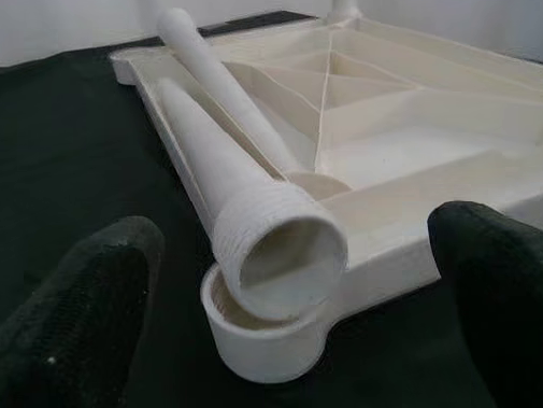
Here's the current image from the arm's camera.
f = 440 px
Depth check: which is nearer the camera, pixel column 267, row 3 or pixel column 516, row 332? Pixel column 516, row 332
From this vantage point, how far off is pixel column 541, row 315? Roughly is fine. 6 cm
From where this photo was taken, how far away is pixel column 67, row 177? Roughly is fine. 38 cm
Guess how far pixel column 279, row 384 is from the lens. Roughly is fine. 18 cm
